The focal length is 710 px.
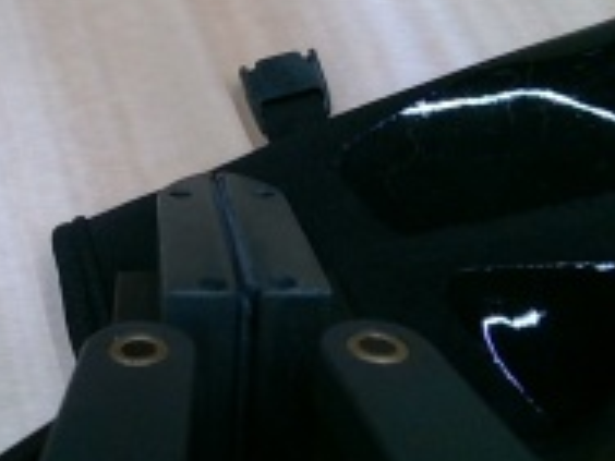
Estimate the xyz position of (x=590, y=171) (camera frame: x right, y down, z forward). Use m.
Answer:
(0.039, -0.009, 0.111)

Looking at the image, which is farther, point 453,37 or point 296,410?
point 453,37

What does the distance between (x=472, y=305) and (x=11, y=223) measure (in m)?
0.071

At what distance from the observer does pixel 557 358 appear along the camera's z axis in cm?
10.1

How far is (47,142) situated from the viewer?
0.116 m

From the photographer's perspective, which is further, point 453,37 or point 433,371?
point 453,37

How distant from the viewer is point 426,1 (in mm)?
132

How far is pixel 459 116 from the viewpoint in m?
0.110

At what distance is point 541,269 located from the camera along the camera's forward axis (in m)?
0.102

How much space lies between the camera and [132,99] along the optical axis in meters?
0.121

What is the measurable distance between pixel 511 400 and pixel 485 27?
66 mm

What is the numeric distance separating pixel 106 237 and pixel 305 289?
38 mm

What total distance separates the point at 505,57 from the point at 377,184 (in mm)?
29

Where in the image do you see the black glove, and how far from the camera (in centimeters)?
[610, 217], 10.7 centimeters

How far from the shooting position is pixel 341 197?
0.342 feet

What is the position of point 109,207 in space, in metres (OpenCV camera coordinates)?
(-0.032, -0.004, 0.113)

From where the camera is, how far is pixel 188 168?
0.383ft

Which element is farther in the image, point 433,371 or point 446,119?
point 446,119
